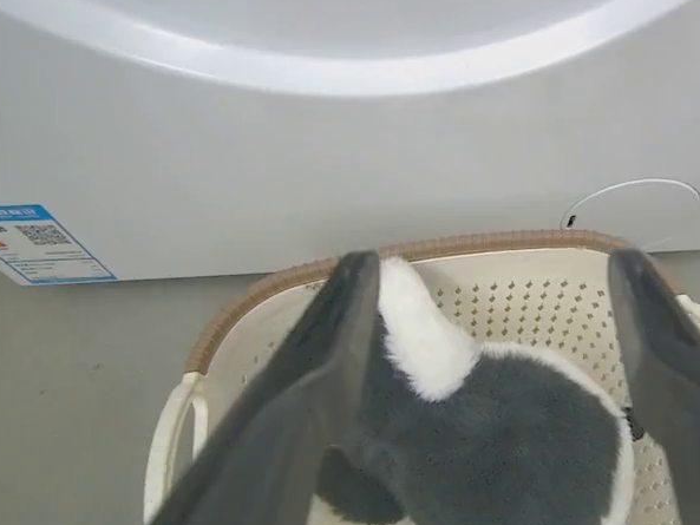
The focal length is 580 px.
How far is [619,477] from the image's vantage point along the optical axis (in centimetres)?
31.6

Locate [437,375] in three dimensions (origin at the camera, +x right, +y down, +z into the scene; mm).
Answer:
(51, 68, 346)

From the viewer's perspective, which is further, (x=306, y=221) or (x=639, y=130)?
(x=306, y=221)

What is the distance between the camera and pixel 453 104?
0.33 m

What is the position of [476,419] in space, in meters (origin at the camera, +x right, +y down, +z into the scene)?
(0.072, 0.092, 0.335)

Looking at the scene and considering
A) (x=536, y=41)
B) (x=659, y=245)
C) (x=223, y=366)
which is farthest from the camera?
(x=659, y=245)

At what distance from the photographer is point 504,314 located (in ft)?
1.39

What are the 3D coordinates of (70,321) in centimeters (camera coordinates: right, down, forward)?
(-23.0, 4.9, 56.4)

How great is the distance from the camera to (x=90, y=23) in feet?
1.04

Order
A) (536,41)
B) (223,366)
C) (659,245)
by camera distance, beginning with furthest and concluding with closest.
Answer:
(659,245), (223,366), (536,41)

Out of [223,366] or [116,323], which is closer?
[223,366]

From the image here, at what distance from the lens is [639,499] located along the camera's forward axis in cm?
37.4

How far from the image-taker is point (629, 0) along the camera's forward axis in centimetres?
27.0

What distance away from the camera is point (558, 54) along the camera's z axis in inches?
11.53

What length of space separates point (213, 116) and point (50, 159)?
111 mm

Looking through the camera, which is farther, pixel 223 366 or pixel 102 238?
pixel 102 238

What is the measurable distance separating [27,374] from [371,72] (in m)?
0.39

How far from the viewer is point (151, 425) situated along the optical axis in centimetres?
50.3

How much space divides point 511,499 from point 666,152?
0.798 feet

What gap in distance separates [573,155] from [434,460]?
0.21 m

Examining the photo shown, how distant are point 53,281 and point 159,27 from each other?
0.29m

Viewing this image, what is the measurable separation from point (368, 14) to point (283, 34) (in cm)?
4.8

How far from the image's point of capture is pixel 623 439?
1.073ft
